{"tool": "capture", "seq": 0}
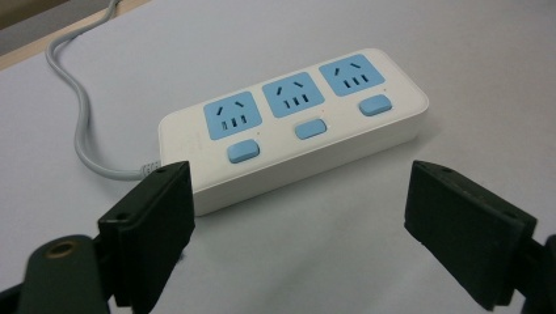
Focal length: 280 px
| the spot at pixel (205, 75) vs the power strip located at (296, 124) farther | The spot at pixel (205, 75). |
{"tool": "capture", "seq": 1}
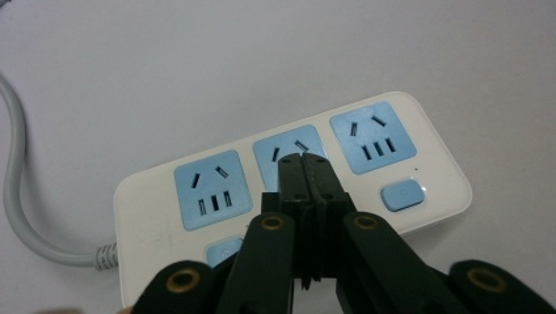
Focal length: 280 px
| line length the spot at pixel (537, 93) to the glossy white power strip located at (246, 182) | 19 centimetres. |
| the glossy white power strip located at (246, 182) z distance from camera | 14 centimetres. |
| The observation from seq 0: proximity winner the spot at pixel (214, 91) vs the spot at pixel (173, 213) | The spot at pixel (173, 213). |
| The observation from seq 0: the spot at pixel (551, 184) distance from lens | 16 centimetres. |
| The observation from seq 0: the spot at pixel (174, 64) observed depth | 28 centimetres. |
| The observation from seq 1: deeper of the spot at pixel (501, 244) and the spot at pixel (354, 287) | The spot at pixel (501, 244). |
